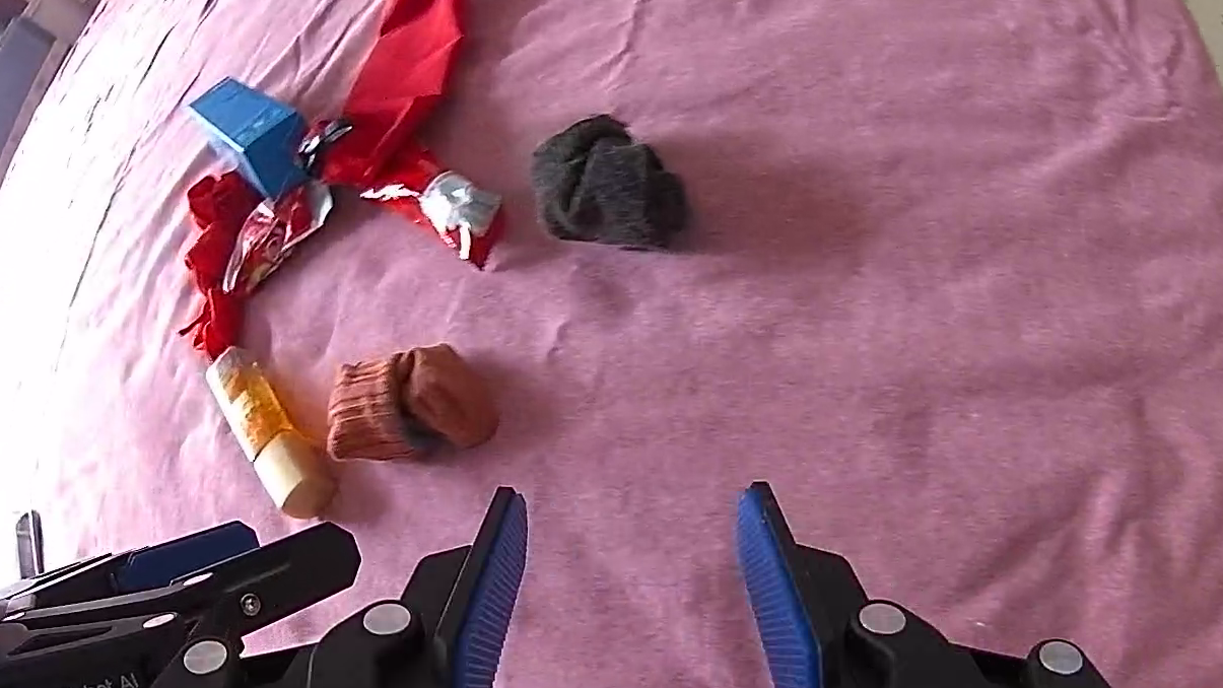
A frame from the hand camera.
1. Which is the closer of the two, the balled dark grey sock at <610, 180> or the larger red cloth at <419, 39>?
the balled dark grey sock
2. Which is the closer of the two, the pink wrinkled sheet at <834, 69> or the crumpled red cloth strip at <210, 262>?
the pink wrinkled sheet
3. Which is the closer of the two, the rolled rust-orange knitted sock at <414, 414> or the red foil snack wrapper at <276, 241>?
the rolled rust-orange knitted sock
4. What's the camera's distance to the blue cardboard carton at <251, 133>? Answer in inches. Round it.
13in
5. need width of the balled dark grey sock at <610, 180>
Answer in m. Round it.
0.07m
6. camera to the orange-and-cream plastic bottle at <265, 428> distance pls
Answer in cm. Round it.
30cm
